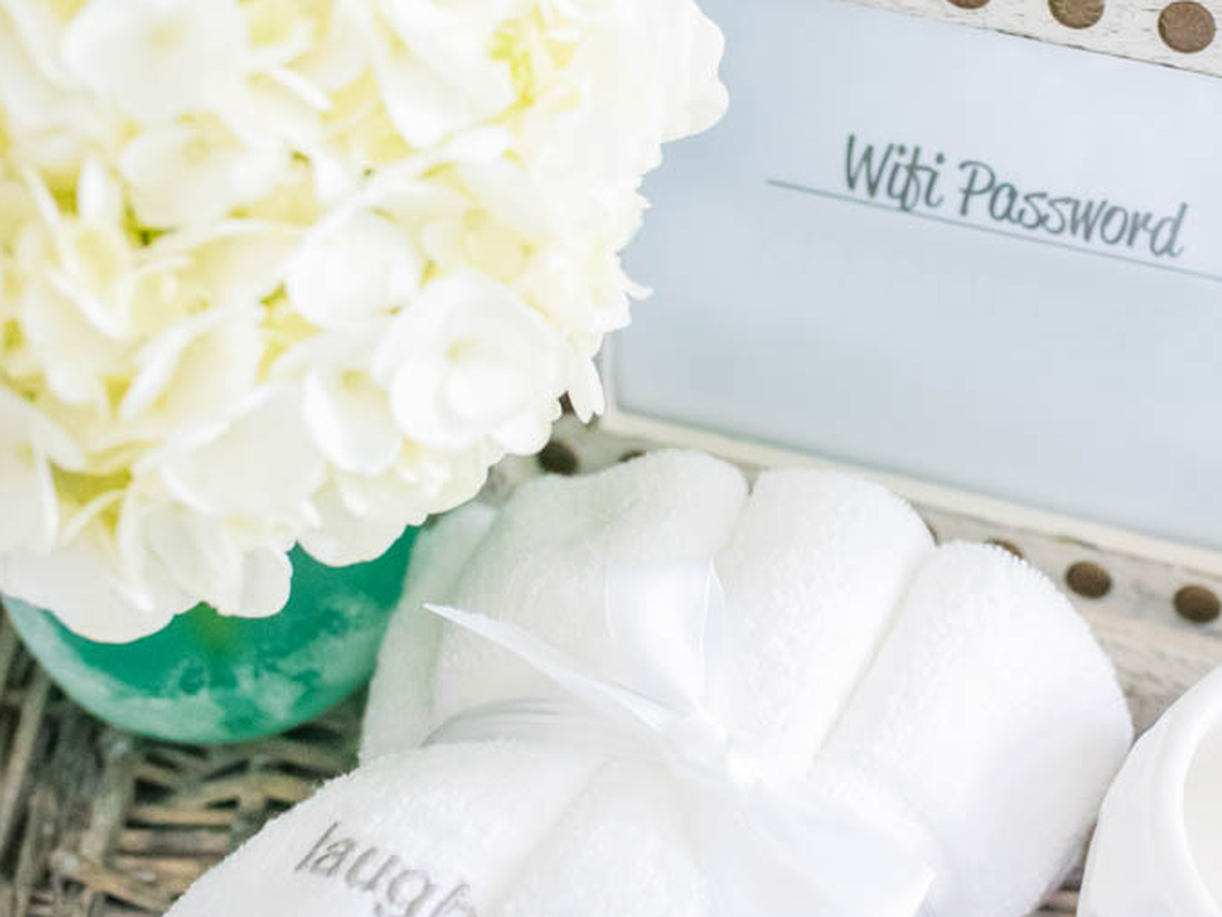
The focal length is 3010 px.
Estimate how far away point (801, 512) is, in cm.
52.2
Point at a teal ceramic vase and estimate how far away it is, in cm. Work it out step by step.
Pixel: (229, 658)
Opposite edges: (66, 690), (387, 620)
Size in pixels = sqrt((387 - 66)**2 + (690 - 620)**2) = 329 px
Physical size ~ 5.9 cm
Depth = focal length * physical size / size in pixels = 3010 * 5.9 / 329 = 54.0 cm
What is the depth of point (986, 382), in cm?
55.8
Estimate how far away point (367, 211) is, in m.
0.42
